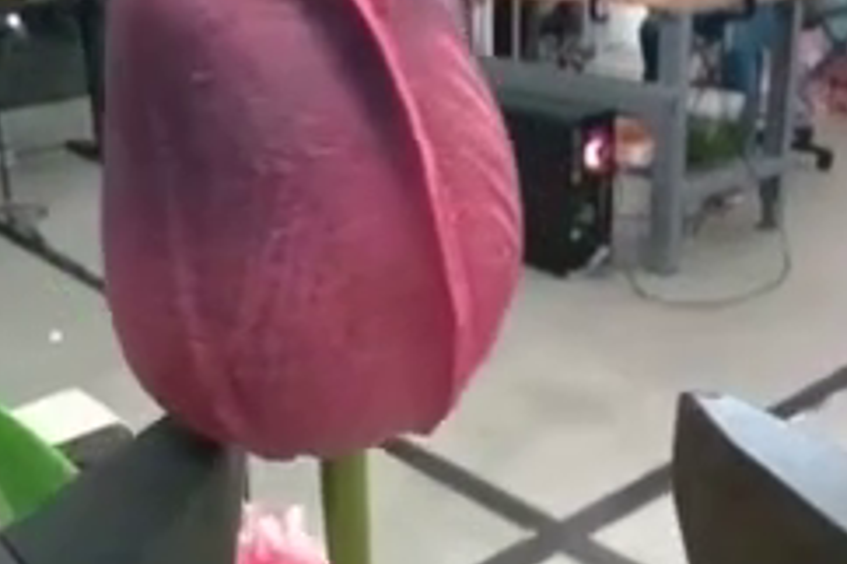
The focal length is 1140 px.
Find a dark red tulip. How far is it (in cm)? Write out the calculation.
Location: (309, 173)
Endpoints: (103, 215), (492, 99)
Apparent size = sqrt((492 - 103)^2 + (215 - 99)^2) = 406 px
Actual size ≈ 3.5 cm
Distance from the camera = focal length * actual size / apparent size = 1140 * 3.5 / 406 = 9.8 cm
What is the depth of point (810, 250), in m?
3.559
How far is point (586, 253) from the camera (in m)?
3.504
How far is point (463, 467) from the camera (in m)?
2.429
